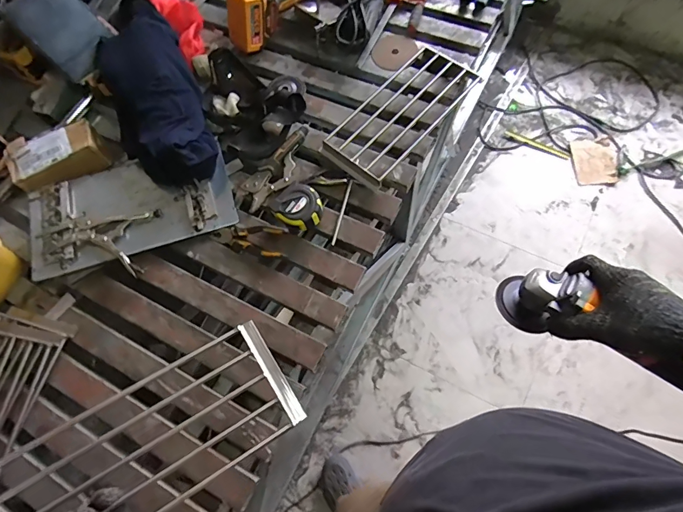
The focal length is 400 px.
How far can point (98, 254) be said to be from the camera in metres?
0.75

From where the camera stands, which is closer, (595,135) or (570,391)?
(570,391)

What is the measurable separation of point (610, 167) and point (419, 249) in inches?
32.66

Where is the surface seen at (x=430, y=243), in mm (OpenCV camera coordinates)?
(360, -51, 1635)

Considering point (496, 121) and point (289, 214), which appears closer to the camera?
point (289, 214)

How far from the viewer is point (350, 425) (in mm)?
1424

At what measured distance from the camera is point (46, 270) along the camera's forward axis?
733mm

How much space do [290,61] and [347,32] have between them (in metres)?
0.14

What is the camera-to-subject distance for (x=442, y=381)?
142.8 cm

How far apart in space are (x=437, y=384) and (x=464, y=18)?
111.5 cm

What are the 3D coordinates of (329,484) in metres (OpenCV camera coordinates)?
(-0.040, 0.756, 1.336)

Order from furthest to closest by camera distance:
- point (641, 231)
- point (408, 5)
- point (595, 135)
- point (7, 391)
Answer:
1. point (595, 135)
2. point (641, 231)
3. point (408, 5)
4. point (7, 391)

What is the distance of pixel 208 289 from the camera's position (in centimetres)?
74.0

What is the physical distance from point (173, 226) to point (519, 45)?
1.83 meters

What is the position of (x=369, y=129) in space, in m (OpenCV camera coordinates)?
(0.057, -0.261, 0.833)

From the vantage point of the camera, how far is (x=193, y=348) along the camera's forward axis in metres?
0.71

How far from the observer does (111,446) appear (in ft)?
2.17

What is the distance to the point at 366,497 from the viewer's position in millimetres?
668

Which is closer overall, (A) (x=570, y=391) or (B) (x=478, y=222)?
(A) (x=570, y=391)

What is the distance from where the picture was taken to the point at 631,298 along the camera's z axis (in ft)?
1.50

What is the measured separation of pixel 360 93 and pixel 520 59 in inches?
55.82

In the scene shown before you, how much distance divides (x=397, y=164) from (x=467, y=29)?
0.37 m

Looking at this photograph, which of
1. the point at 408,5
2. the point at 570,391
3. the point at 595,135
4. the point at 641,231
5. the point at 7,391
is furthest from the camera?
the point at 595,135
